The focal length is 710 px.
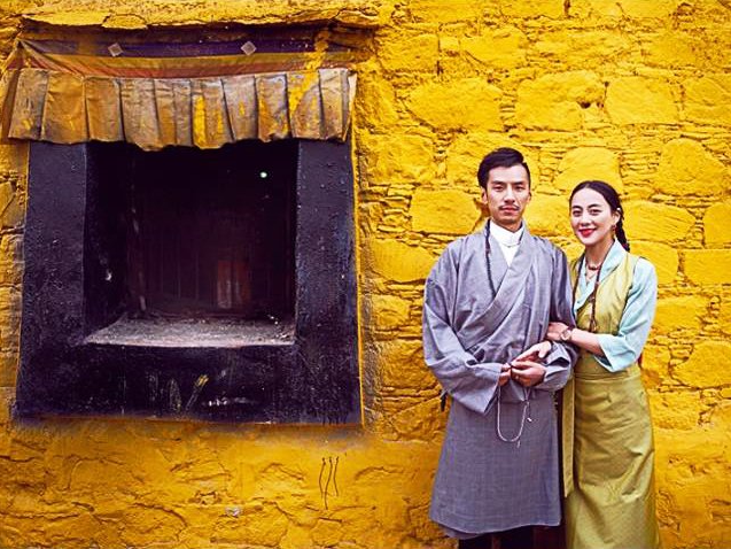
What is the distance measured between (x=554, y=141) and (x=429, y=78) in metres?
0.59

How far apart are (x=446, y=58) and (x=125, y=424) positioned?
2.09 m

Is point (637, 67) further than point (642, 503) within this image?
Yes

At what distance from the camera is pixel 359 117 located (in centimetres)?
303

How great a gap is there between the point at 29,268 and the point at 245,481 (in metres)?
1.28

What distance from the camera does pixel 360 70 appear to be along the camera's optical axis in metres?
3.01

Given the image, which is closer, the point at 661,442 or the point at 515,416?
the point at 515,416

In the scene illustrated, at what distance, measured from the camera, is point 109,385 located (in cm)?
297

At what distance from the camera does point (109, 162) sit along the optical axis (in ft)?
10.4

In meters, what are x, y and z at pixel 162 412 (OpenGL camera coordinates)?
(-0.85, -0.58, -2.97)

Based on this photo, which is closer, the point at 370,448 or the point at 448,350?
the point at 448,350

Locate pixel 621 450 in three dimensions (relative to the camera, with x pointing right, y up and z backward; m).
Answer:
(0.90, -0.62, -2.51)

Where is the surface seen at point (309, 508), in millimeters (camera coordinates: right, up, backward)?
(-241, -1003, -3060)

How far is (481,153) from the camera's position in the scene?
2987 millimetres

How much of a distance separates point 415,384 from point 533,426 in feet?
2.16

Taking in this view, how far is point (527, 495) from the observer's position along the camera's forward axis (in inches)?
98.4

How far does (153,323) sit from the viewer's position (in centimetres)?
333

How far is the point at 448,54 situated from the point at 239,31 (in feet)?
2.87

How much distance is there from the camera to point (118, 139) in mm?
2968

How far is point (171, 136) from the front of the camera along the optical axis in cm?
295

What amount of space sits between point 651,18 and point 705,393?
1.58 metres
